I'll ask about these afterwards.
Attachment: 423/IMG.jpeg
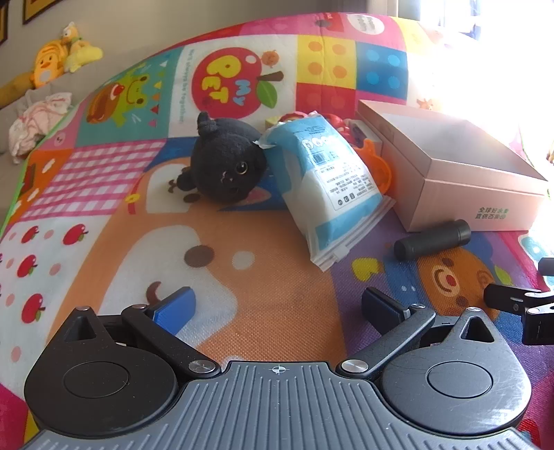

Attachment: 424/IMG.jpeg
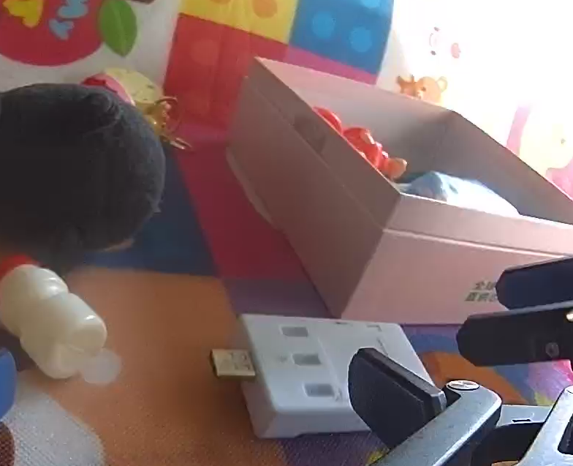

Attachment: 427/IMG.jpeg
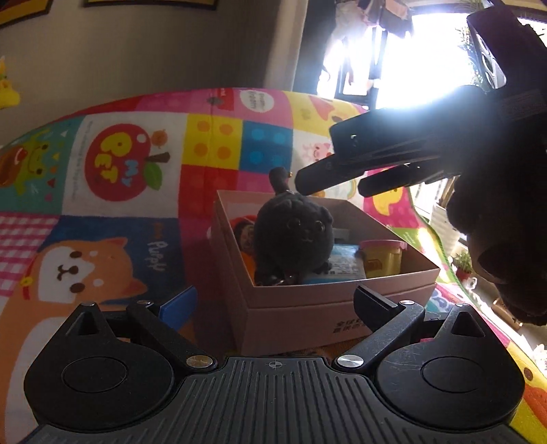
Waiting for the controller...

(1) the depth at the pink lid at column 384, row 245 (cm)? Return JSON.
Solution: {"answer_cm": 24.6}
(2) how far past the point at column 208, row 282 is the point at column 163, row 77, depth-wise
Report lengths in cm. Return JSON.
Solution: {"answer_cm": 72.5}
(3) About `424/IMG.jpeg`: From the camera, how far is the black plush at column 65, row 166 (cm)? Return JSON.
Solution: {"answer_cm": 19.3}
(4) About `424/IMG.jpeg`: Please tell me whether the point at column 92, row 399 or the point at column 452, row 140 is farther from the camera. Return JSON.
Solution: {"answer": "point at column 452, row 140"}
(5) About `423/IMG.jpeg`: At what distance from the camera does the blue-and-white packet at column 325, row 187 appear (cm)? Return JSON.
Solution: {"answer_cm": 17.2}
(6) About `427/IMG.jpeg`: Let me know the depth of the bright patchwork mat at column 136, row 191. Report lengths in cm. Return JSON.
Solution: {"answer_cm": 36.0}
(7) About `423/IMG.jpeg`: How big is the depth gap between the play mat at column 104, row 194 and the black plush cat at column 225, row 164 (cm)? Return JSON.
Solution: {"answer_cm": 6.0}
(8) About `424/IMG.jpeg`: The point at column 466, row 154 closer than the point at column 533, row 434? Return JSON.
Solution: {"answer": false}
